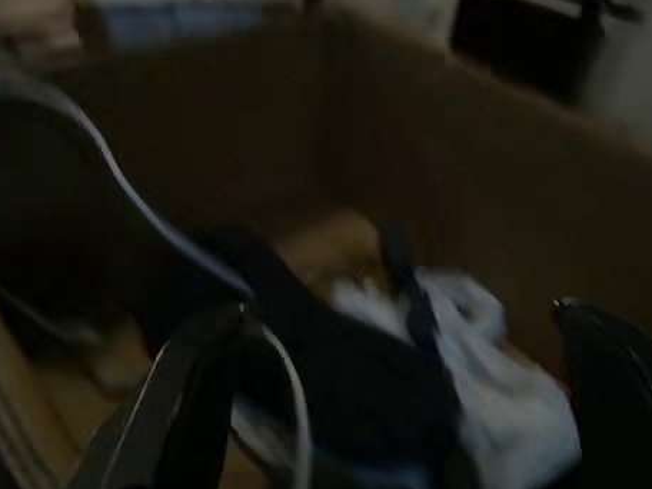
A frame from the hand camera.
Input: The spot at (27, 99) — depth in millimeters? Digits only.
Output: 305
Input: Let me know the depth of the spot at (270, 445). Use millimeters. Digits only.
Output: 309
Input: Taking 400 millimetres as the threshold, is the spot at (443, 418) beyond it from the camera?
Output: No.
